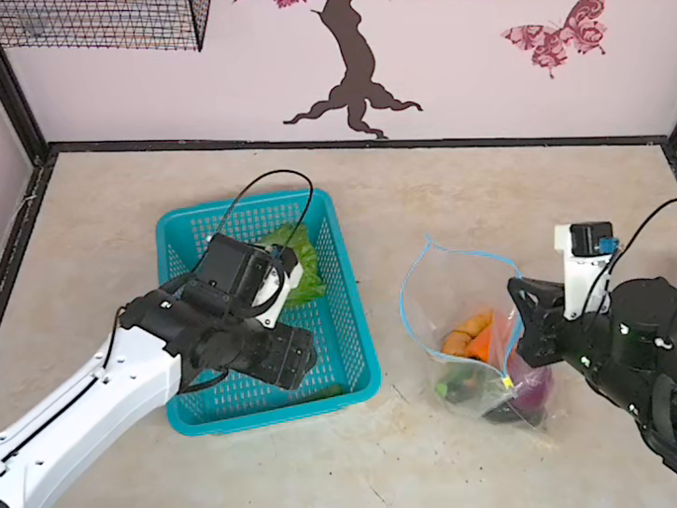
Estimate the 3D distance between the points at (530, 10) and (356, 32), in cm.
28.1
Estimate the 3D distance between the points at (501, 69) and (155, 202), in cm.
63.9
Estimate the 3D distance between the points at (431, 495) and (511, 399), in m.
0.160
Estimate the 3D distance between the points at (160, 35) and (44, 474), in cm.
59.4
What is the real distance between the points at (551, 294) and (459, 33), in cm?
58.9
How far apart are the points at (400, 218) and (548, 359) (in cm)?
50.2
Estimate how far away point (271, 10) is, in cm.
107.3
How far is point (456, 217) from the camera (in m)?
1.140
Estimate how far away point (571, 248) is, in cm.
64.4
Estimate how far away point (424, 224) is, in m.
1.131
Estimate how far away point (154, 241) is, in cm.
98.5
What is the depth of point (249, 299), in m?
0.672
